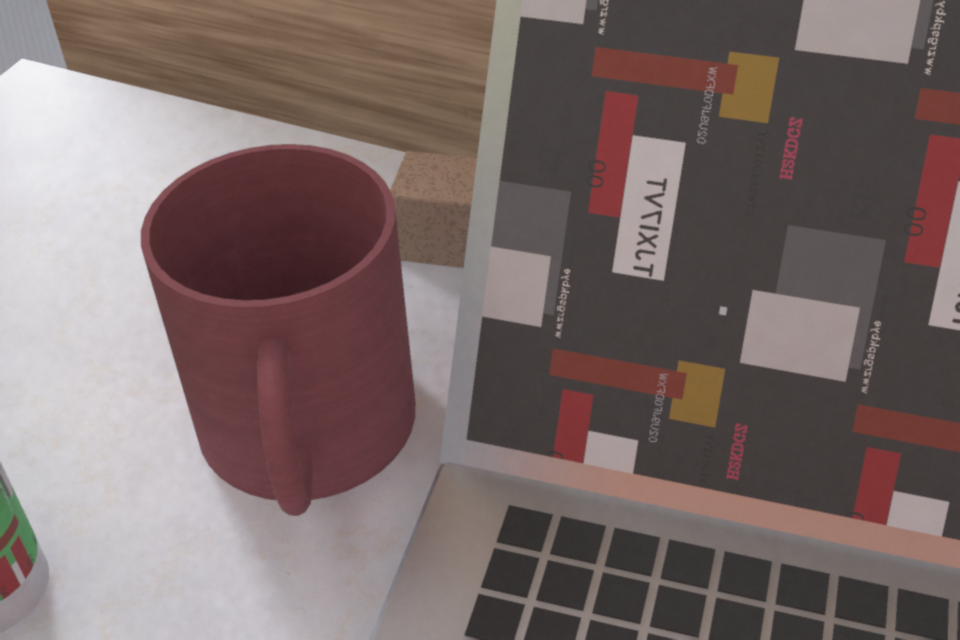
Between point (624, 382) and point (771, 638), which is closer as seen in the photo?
point (771, 638)

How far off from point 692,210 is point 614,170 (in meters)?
0.029

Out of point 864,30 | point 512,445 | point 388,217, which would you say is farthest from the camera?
point 512,445

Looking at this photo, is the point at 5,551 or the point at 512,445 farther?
the point at 512,445

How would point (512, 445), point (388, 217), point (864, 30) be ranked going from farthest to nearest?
point (512, 445) > point (388, 217) > point (864, 30)

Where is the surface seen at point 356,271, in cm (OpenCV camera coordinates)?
(-4.0, -1.6, 40.1)

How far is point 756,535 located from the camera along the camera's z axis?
0.427 metres

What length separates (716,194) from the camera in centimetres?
41.2

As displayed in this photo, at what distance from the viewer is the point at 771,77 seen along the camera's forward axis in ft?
1.316

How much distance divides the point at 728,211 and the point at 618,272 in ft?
0.139

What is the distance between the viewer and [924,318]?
0.403 m

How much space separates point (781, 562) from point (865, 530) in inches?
1.21

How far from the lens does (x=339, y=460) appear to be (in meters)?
0.449

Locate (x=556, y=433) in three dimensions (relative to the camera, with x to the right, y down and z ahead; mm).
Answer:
(27, 40, 442)

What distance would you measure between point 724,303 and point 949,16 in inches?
4.48

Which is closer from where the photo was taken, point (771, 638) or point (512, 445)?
point (771, 638)

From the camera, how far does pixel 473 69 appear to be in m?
0.614

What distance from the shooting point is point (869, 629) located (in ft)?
1.310

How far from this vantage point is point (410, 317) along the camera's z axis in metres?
0.528

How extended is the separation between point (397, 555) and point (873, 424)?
0.170 meters

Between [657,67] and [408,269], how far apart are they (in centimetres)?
17.8

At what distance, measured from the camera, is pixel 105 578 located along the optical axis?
438 millimetres

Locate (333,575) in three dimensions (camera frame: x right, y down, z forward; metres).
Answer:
(-0.051, 0.090, 0.436)
